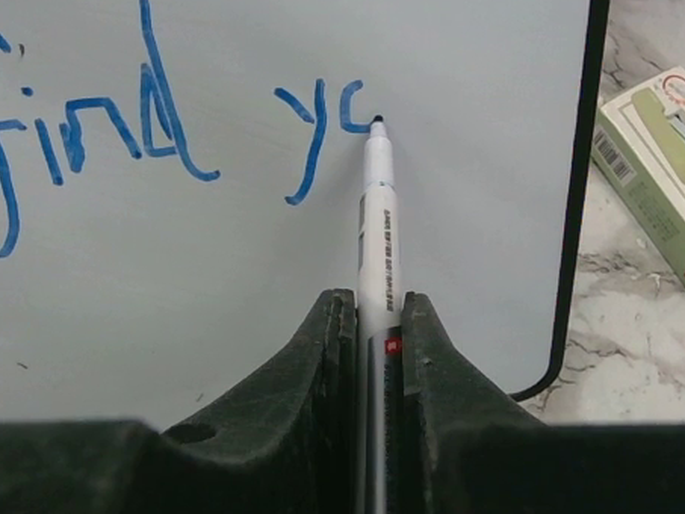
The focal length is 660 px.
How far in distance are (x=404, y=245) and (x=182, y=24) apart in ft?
0.319

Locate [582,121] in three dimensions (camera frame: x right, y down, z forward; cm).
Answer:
(7.5, -4.2, 19.6)

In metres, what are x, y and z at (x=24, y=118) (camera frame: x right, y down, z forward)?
(-0.086, -0.038, 0.185)

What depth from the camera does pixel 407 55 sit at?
17.9 cm

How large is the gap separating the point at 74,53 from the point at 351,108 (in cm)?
7.4

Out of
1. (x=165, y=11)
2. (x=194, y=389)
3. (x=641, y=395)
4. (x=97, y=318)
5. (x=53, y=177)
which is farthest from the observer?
(x=641, y=395)

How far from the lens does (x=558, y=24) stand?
0.578ft

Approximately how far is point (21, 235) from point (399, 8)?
0.131m

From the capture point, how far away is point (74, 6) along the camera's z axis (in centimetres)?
16.8

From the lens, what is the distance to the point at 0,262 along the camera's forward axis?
0.213 meters

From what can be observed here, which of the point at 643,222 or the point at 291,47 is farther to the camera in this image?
the point at 643,222

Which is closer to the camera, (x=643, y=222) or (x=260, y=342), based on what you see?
(x=260, y=342)

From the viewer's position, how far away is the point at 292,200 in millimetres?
205

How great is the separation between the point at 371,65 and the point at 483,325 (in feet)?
0.383

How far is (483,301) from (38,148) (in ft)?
0.508

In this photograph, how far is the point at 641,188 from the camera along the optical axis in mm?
312

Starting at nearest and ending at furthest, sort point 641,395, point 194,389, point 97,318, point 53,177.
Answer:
1. point 53,177
2. point 97,318
3. point 194,389
4. point 641,395

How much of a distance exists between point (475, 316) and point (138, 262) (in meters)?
0.121

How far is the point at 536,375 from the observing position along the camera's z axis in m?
0.276

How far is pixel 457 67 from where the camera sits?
0.597 ft

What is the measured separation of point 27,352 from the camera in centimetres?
23.6

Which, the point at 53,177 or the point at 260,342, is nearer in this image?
the point at 53,177

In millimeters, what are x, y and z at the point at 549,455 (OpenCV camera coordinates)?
(13, 12, 40)
